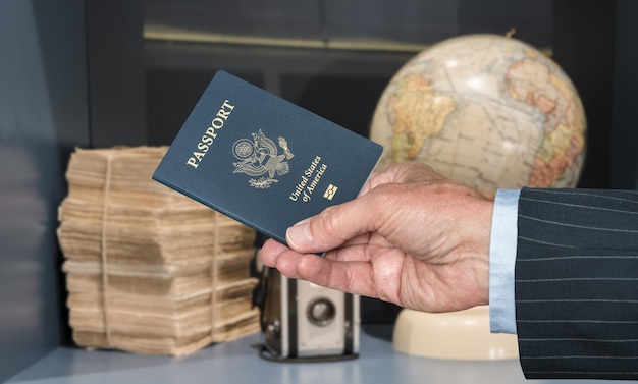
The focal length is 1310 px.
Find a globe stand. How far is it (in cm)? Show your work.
Position in the image: (452, 335)
Opposite edges: (394, 329), (517, 342)
Size in pixels = √((517 - 394)² + (342 - 329)²) = 124 px
True size ≈ 12.6 cm
Distance = focal length × true size / size in pixels = 1310 × 12.6 / 124 = 133.1 cm
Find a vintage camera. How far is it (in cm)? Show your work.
Position in the image: (308, 320)
Opposite edges: (263, 303), (358, 340)
Size in pixels = √((358 - 263)² + (340 - 303)²) = 102 px
True size ≈ 10.5 cm
Distance = focal length × true size / size in pixels = 1310 × 10.5 / 102 = 134.9 cm
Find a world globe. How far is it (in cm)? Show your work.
Position in the image: (480, 148)
Opposite edges: (449, 355), (492, 35)
Size in pixels = √((492 - 449)² + (355 - 35)²) = 323 px
True size ≈ 32.8 cm
Distance = focal length × true size / size in pixels = 1310 × 32.8 / 323 = 133.0 cm
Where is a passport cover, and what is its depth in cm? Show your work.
Position in the image: (263, 157)
Opposite edges: (173, 143), (369, 175)
Size in pixels = √((369 - 173)² + (175 - 143)²) = 199 px
True size ≈ 15.2 cm
Distance = focal length × true size / size in pixels = 1310 × 15.2 / 199 = 100.1 cm
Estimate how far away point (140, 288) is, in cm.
135.3
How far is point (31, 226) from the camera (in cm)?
133.4
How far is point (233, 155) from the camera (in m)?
1.002
